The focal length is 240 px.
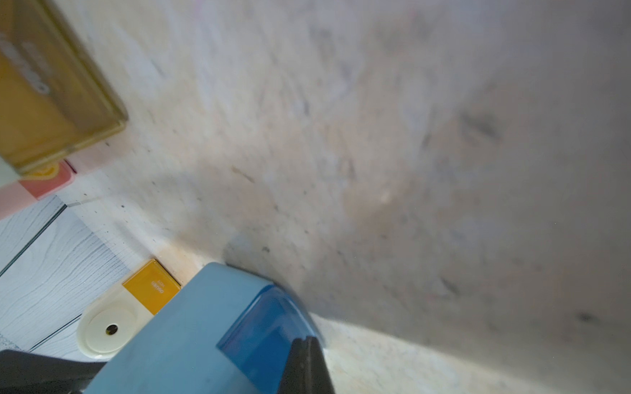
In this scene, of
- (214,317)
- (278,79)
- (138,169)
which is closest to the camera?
(278,79)

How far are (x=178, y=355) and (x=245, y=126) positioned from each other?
86 mm

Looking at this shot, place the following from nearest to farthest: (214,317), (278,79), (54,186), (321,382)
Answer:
1. (278,79)
2. (321,382)
3. (214,317)
4. (54,186)

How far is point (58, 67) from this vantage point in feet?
0.238

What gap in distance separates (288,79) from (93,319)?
274 millimetres

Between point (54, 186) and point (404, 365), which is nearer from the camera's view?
point (404, 365)

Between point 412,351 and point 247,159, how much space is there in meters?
0.073

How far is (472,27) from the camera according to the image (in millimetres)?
30

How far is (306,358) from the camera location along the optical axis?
0.257 feet

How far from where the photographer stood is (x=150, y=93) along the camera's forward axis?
0.071 meters

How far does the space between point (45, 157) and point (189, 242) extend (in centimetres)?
8.3

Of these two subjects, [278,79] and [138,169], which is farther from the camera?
[138,169]

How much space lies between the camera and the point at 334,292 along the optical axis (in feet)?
0.266

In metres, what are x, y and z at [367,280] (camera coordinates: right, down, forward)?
(0.014, 0.021, 0.066)

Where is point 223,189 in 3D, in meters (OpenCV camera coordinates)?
(-0.031, -0.002, 0.082)

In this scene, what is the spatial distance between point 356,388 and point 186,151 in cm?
13.9

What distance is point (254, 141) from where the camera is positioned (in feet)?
0.197

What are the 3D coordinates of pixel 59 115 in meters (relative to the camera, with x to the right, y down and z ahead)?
(-0.081, -0.024, 0.073)

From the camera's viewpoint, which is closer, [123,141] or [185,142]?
[185,142]

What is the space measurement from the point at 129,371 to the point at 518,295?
12.9 cm

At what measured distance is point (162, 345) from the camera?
9.5 cm

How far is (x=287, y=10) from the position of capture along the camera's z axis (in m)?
0.038

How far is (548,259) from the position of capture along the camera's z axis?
3.9 centimetres
